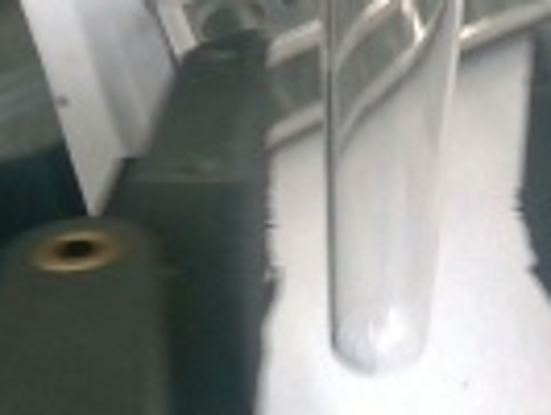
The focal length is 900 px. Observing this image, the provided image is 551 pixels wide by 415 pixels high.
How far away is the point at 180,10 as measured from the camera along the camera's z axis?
219 mm

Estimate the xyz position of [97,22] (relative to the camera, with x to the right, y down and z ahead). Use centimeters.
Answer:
(-6.4, -6.7, 32.5)

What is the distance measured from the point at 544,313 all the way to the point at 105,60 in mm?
173

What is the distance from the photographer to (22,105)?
1.25m

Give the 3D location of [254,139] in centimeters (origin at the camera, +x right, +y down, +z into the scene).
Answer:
(-0.2, -0.7, 8.6)

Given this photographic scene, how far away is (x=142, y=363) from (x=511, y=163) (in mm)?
199

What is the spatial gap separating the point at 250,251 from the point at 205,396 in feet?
0.05

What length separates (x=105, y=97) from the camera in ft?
0.98

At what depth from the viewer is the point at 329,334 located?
0.21 metres

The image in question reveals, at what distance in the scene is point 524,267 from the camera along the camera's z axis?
22.6 cm

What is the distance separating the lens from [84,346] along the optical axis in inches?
2.54

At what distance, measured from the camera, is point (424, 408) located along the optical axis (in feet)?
0.69

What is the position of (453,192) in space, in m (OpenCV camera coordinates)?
(0.049, -0.004, 0.245)

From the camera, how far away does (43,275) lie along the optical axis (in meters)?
0.07

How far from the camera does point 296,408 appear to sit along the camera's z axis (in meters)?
0.22

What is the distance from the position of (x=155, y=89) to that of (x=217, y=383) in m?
0.22
